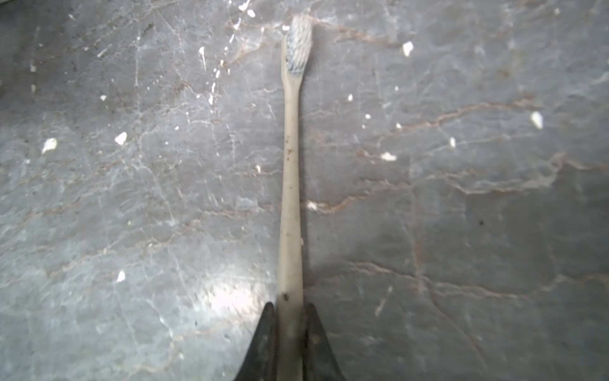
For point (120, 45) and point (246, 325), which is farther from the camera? point (120, 45)
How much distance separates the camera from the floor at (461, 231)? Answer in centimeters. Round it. about 9cm
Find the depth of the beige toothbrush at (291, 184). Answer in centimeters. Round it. about 10cm
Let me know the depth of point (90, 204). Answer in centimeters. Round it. about 12cm
